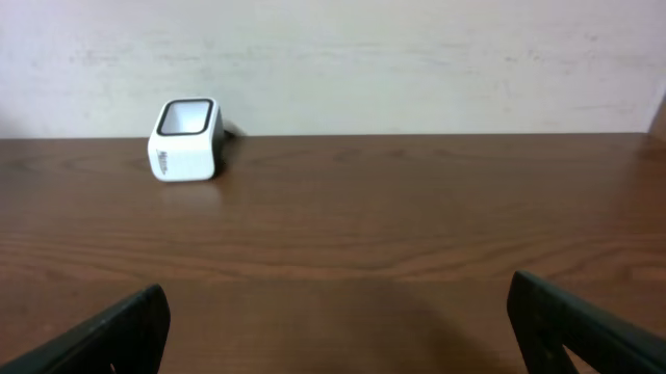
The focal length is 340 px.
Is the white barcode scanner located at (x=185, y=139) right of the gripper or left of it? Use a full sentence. The white barcode scanner located at (x=185, y=139) is positioned to the gripper's left.
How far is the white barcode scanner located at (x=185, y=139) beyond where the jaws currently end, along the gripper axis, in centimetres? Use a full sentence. The gripper's remaining advance to be level with the white barcode scanner located at (x=185, y=139) is 36.8 centimetres.
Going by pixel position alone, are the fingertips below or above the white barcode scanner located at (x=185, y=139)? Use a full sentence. The fingertips appear below the white barcode scanner located at (x=185, y=139) in the shot.
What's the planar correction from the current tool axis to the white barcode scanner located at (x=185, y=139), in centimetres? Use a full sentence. To line the gripper up with the white barcode scanner located at (x=185, y=139) in its own frame, it should move 19.8 centimetres to the left and 6.2 centimetres down.
